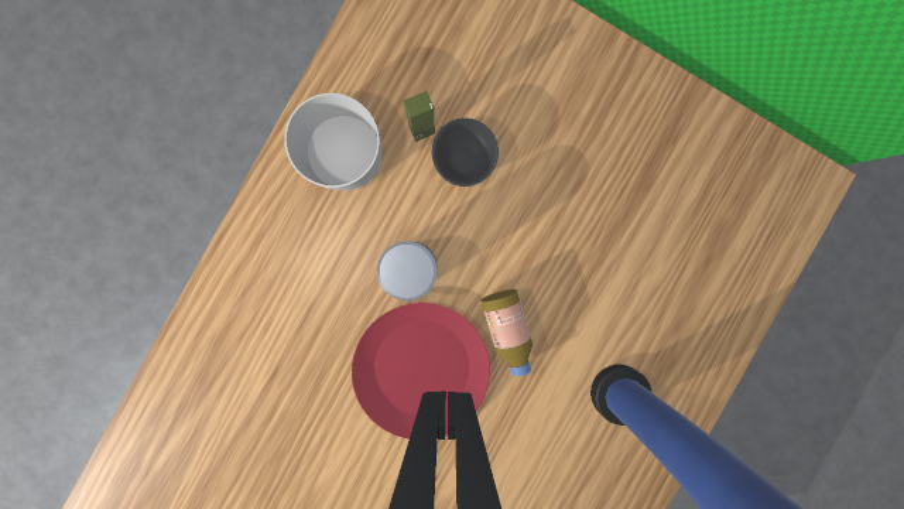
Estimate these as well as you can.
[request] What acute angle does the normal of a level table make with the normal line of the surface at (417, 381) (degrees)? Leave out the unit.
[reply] 0
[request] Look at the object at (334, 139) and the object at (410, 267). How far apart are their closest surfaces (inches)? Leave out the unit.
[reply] 3.9
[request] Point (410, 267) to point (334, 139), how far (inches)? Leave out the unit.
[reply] 9.7
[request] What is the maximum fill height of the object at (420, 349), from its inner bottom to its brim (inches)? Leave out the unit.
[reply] 0.6
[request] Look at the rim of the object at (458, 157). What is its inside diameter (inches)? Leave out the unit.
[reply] 3.6
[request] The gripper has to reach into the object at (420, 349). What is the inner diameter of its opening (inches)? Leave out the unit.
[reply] 8.0
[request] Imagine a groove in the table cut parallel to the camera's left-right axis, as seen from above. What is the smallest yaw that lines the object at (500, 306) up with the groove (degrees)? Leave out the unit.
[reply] 73
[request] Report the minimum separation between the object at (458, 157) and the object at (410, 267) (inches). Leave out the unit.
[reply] 3.8
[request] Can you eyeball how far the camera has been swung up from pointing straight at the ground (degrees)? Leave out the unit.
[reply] 3
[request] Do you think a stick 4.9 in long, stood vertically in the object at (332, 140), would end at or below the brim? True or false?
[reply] false
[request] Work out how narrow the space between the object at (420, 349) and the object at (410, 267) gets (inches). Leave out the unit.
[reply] 0.7
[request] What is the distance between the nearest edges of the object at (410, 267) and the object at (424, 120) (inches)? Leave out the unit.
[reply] 6.0
